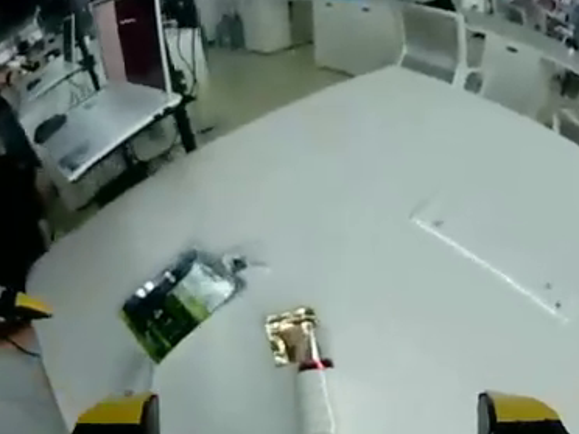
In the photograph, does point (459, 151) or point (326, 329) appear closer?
point (326, 329)

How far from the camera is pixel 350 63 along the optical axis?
2.622m

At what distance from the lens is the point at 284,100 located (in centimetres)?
245.5

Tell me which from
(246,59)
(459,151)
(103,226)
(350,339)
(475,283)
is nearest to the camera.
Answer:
(350,339)

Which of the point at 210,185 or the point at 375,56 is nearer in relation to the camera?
the point at 210,185

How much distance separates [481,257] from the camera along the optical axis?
418mm

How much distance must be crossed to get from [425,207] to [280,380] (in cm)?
34.6

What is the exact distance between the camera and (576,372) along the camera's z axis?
0.266 m

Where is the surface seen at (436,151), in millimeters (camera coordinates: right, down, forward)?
(291, -138, 609)

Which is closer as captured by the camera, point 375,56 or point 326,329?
point 326,329

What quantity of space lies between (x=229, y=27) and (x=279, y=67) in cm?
127.1

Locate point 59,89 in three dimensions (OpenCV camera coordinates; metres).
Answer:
(-1.233, -0.715, 1.359)

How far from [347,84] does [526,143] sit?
1.663 feet

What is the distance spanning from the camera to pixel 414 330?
13.93 inches

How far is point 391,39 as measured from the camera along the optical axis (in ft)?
7.115

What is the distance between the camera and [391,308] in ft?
1.243

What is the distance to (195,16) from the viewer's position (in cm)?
370.7

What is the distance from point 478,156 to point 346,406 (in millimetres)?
553

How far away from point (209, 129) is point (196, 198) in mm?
1806

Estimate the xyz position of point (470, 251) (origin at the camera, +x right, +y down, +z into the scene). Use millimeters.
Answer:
(264, 45, 428)

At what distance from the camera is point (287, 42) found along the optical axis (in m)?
3.462

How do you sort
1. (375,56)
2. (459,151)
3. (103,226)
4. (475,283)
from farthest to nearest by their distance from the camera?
(375,56), (459,151), (103,226), (475,283)

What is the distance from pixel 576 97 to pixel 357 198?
3.338 metres
